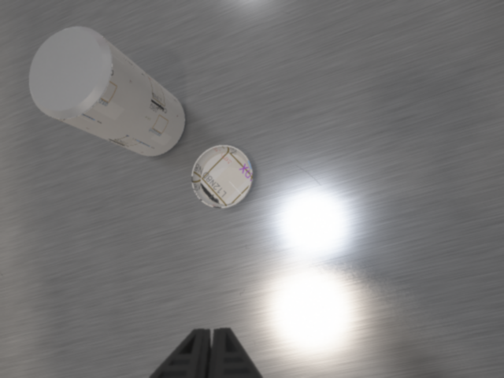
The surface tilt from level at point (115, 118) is 90 degrees.
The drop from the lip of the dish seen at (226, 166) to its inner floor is 1 cm.
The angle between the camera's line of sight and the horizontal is 73 degrees.
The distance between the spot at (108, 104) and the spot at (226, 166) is 12 cm.
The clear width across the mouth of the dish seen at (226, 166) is 5 cm.
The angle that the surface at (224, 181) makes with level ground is 0 degrees.
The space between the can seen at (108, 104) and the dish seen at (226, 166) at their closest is 3 cm.
